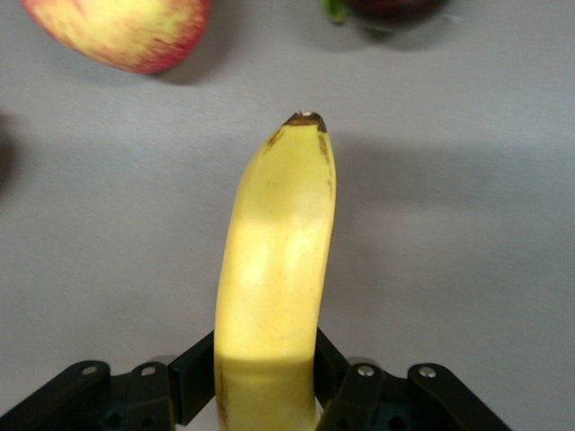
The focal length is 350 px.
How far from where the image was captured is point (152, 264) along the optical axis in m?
0.21

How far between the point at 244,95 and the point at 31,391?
0.780 ft

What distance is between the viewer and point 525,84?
0.17m

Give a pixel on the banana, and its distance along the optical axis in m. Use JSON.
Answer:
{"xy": [274, 287], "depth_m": 0.109}

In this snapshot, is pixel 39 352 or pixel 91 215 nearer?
pixel 91 215

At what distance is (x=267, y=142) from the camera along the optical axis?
0.388ft

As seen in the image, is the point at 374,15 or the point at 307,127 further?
the point at 374,15

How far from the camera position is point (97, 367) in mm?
102

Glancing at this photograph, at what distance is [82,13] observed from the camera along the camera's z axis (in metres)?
0.12

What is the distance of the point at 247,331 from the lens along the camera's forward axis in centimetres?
10.9

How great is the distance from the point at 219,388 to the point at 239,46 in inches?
6.31

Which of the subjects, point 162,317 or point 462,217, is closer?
point 462,217

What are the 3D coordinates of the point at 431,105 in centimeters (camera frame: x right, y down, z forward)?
(7.3, -5.9, 17.9)

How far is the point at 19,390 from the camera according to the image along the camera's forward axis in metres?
0.23

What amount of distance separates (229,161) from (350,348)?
0.427ft

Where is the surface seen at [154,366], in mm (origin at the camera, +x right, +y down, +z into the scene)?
(-43, 47, 109)

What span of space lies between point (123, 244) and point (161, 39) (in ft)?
0.39

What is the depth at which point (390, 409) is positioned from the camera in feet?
0.34
